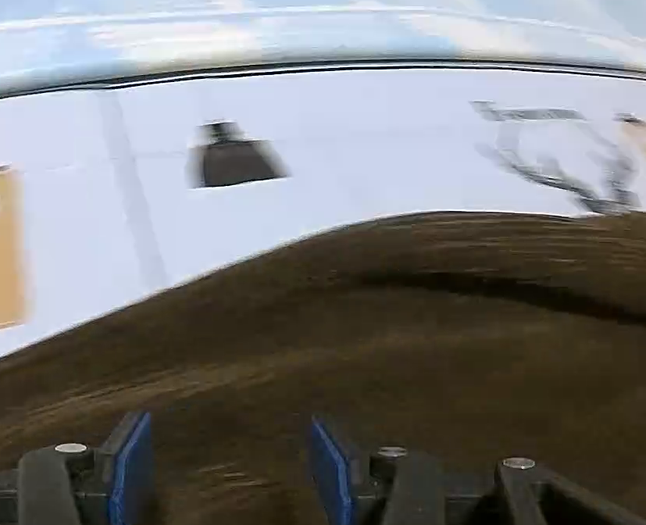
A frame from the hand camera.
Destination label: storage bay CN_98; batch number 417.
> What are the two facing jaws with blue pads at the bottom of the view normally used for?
Gripping and holding objects.
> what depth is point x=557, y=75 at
About 572 millimeters.
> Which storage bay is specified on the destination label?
The label specifies storage bay CN_98.
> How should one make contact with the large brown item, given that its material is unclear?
Slowly, with light pressure.
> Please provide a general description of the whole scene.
A broad brown surface with a streaky, blurred appearance fills much of the view, with a white area behind it bearing a few dark shapes. A pale blue and white band runs along the top, and dark mechanical parts are visible along the bottom edge.
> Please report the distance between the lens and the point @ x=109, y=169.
About 335 millimeters.
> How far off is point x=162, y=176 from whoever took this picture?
About 341 millimeters.
